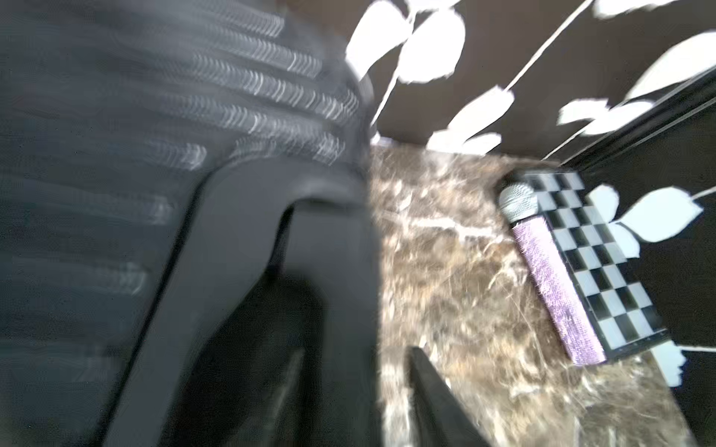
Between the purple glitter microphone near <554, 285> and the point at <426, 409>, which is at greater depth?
purple glitter microphone near <554, 285>

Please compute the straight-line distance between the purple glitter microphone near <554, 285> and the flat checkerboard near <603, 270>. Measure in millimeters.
111

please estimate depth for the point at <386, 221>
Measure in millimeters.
353

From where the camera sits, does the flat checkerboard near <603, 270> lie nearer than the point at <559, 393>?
No

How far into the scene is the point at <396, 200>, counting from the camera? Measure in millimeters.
371

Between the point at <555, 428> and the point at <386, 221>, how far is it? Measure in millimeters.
312

